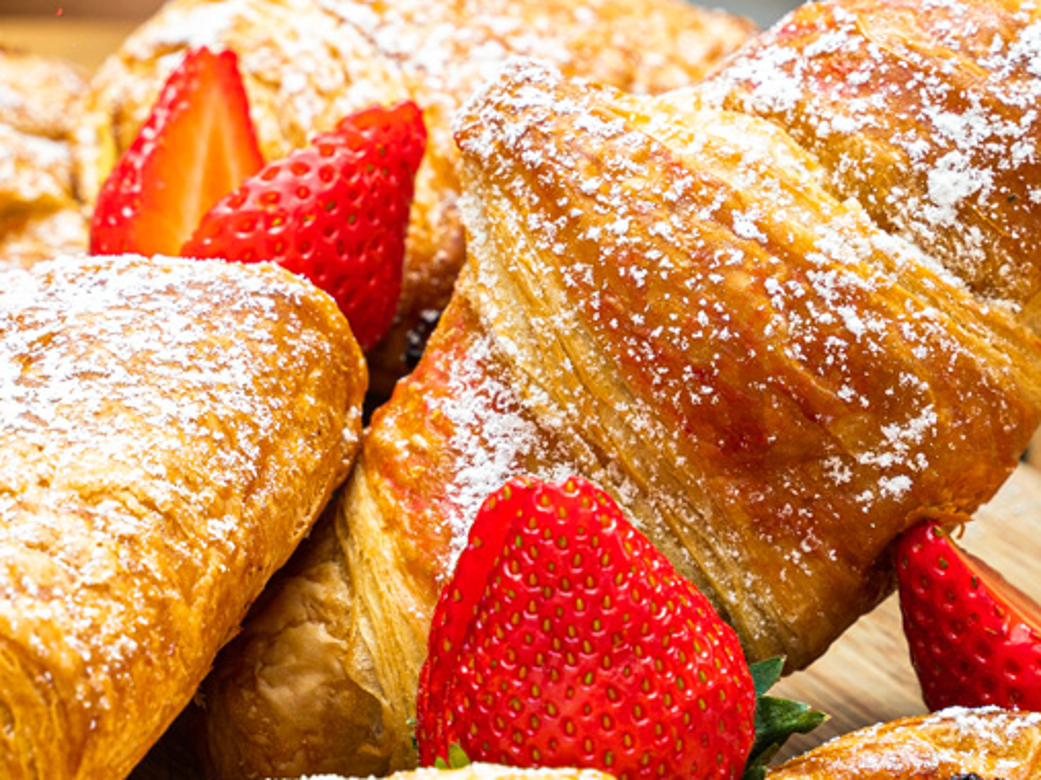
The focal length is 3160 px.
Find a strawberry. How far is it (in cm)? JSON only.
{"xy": [590, 655], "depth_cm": 32.4}
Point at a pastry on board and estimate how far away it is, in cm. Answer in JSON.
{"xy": [746, 313], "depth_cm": 33.9}
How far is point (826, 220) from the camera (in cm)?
34.5
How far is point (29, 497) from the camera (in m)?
0.32
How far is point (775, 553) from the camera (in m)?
0.34
